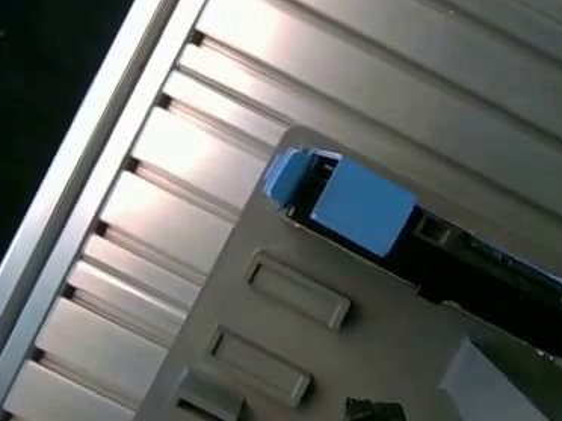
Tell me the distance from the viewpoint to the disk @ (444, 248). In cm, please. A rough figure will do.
18
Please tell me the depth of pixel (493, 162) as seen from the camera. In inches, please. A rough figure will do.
13
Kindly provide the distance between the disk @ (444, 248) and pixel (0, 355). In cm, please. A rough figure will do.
28
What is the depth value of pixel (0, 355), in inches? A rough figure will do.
14
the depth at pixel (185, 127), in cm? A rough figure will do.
34
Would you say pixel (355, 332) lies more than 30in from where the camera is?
nope
